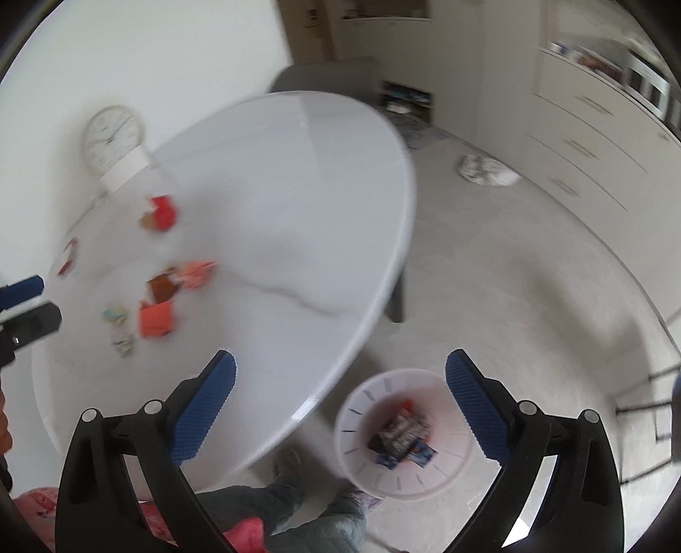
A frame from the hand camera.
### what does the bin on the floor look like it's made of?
plastic, it seems

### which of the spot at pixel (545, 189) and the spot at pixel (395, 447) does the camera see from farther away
spot at pixel (545, 189)

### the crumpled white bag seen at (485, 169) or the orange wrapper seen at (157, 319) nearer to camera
orange wrapper

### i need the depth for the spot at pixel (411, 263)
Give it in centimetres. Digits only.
115.7

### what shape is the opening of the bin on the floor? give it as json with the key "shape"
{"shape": "round"}

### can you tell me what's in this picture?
a gripper is held over a white table with some small crumpled items on it, next to a round white bin on the floor that has a few things inside.

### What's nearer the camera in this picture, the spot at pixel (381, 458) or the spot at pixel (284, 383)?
spot at pixel (284, 383)

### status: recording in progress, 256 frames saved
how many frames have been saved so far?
256 frames

